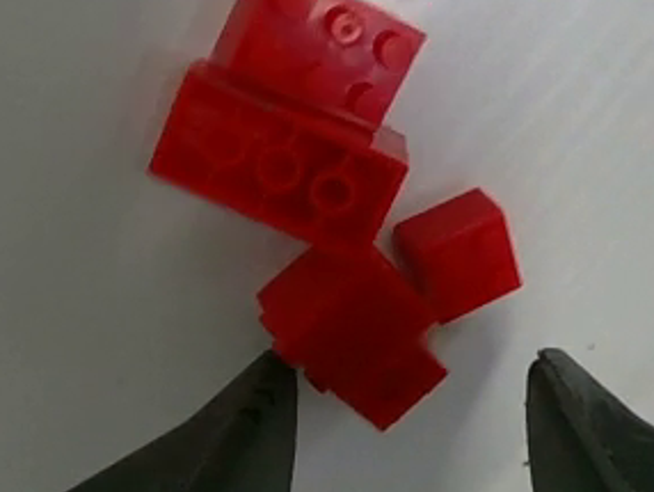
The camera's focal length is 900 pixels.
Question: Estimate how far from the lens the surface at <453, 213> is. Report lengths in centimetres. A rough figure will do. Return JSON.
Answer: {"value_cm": 14}

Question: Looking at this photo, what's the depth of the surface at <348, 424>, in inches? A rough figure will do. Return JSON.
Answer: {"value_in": 6}

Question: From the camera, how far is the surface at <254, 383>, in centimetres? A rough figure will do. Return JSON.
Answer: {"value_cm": 13}

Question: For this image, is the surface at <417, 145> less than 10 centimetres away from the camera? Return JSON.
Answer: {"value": false}

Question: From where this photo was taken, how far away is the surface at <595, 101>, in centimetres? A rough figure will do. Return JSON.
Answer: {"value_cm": 15}

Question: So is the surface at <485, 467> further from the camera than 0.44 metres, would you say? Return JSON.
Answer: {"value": false}

